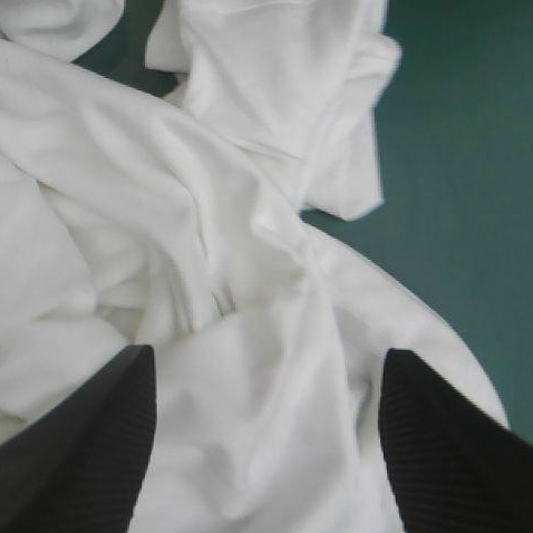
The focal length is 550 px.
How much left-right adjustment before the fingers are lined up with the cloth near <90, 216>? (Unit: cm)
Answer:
left: 7.6 cm
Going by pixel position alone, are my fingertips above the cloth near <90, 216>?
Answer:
no
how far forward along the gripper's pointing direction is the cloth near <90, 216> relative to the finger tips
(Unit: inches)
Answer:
5.0 in
